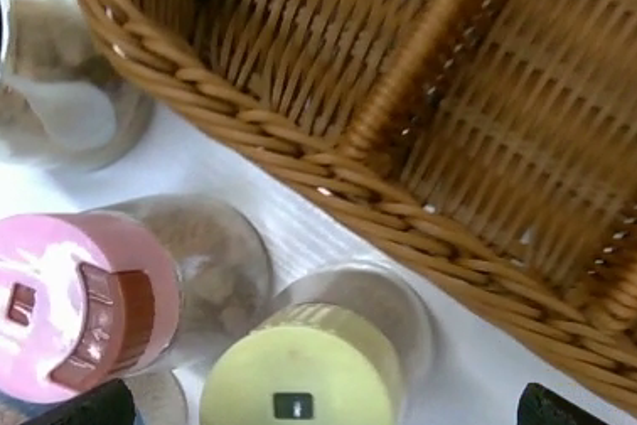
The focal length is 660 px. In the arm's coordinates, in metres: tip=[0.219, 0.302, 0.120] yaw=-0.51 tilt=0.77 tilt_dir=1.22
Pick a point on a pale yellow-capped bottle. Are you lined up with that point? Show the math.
Pale yellow-capped bottle: pixel (299, 414)
Spot straight below the gripper: (323, 393)
Error right in the image ≈ -0.006 m
Error up in the image ≈ -0.004 m
Image right, in the arm's axes = (cos(yaw), sin(yaw)) = (cos(-0.51), sin(-0.51)) = (0.873, -0.488)
Image up, in the arm's axes = (-sin(yaw), cos(yaw)) = (0.488, 0.873)
Move = error right × image right + error up × image up = -0.006 × (0.873, -0.488) + (-0.004) × (0.488, 0.873) = (-0.007, -0.001) m
New position = tip + move = (0.219, 0.302) + (-0.007, -0.001) = (0.212, 0.301) m
Length of the move = √((-0.007)² + (-0.001)²) = 0.007 m
Lined up (within 0.02 m)? 0.007 < 0.02, so yes
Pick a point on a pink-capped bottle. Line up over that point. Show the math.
Pink-capped bottle: pixel (63, 307)
Spot straight below the gripper: (323, 393)
Error right in the image ≈ -0.063 m
Error up in the image ≈ 0.019 m
Image right, in the arm's axes = (cos(yaw), sin(yaw)) = (cos(-0.51), sin(-0.51)) = (0.873, -0.488)
Image up, in the arm's axes = (-sin(yaw), cos(yaw)) = (0.488, 0.873)
Move = error right × image right + error up × image up = -0.063 × (0.873, -0.488) + 0.019 × (0.488, 0.873) = (-0.046, 0.047) m
New position = tip + move = (0.219, 0.302) + (-0.046, 0.047) = (0.173, 0.349) m
Length of the move = √((-0.046)² + 0.047²) = 0.066 m
Lined up already (within 0.02 m)? 0.066 ≥ 0.02, so no
